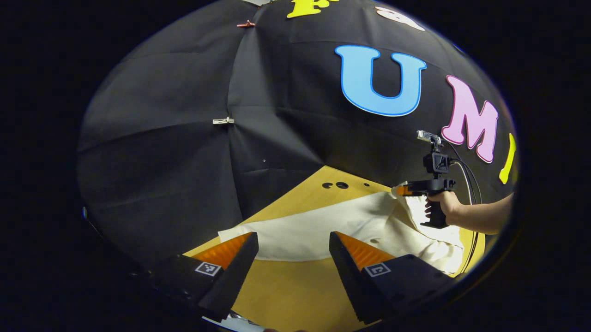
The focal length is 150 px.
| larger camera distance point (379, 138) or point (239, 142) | point (239, 142) |
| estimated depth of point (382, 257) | 81 millimetres |
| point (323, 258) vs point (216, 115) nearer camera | point (323, 258) |
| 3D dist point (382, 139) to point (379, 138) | 14 millimetres |
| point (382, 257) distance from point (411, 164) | 563 millimetres |
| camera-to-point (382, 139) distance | 487 millimetres |
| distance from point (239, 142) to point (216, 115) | 180 millimetres |
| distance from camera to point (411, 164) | 462 millimetres |
